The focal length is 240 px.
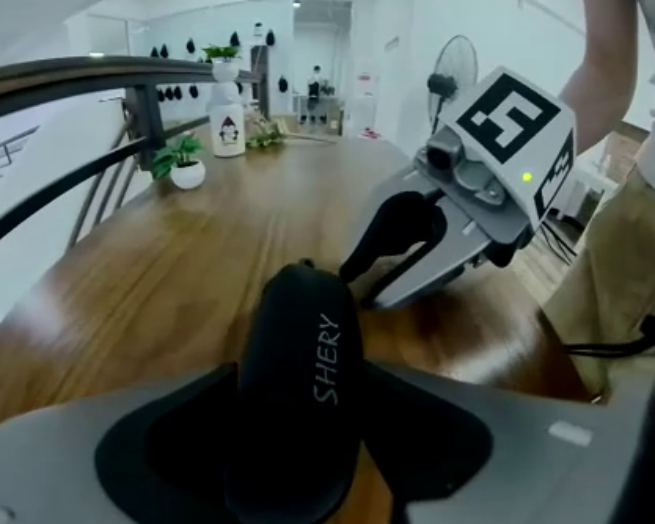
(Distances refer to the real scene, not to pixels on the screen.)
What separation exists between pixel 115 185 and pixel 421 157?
2607mm

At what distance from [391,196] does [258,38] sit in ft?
13.86

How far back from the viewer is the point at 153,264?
0.22 meters

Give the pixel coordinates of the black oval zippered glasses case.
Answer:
[292,400]

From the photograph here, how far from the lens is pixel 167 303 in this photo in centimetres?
18.4

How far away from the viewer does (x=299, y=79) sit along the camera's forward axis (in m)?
4.45

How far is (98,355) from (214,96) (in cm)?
57.0

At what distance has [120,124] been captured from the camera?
1585mm

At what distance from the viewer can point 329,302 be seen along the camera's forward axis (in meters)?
0.12

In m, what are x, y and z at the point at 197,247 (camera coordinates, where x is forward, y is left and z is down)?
(0.251, 0.152, -0.017)

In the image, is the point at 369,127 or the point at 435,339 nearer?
the point at 435,339

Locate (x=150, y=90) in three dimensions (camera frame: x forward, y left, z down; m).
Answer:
(0.444, 0.469, -0.474)

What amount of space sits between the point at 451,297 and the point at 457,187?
116 millimetres

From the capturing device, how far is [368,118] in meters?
2.73

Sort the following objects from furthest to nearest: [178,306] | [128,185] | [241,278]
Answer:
[128,185] > [241,278] > [178,306]

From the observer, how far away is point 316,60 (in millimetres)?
4229

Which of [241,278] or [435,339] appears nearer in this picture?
[435,339]

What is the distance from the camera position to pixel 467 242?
0.497 ft
